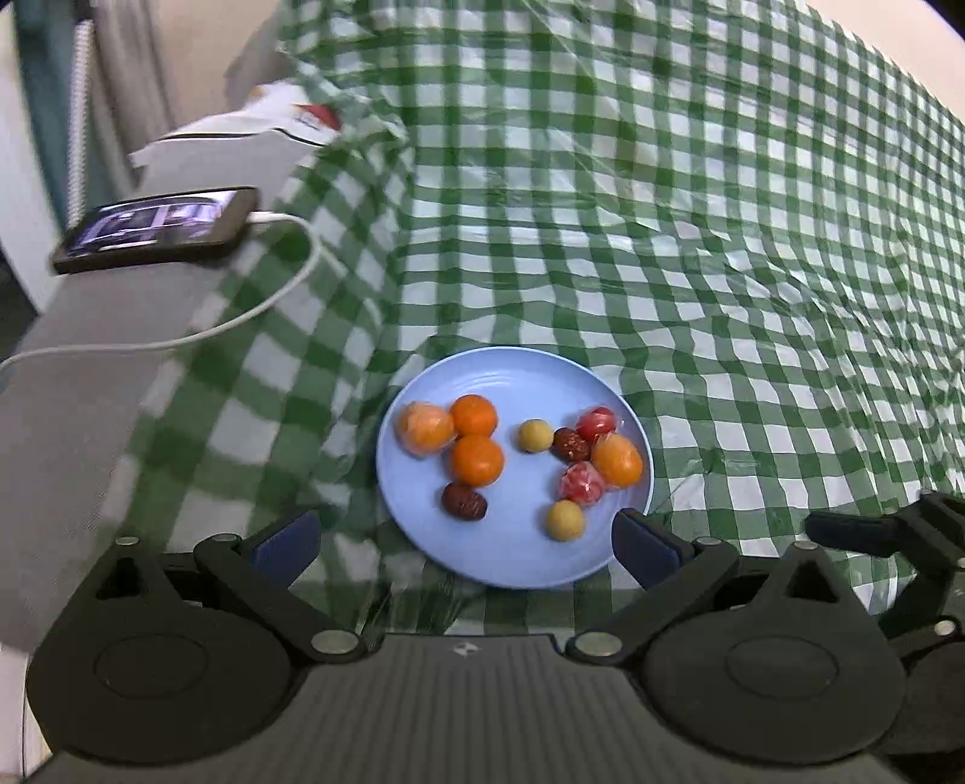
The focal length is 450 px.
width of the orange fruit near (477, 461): 0.038 m
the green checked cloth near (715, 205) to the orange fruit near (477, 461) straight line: 0.551 m
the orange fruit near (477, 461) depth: 0.305 m
